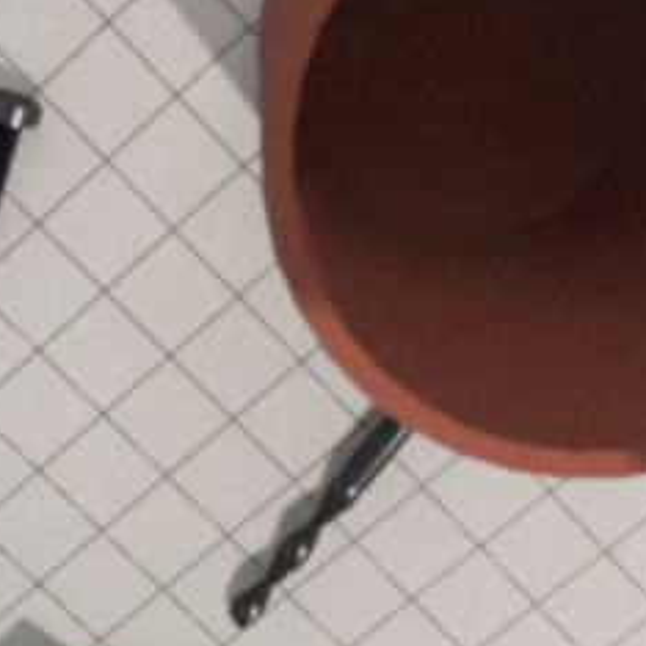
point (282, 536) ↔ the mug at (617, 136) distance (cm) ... 9
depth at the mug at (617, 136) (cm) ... 19
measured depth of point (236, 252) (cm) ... 20
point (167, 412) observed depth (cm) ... 21
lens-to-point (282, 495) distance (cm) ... 22
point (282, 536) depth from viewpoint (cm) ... 22
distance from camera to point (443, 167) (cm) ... 19
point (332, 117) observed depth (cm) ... 19
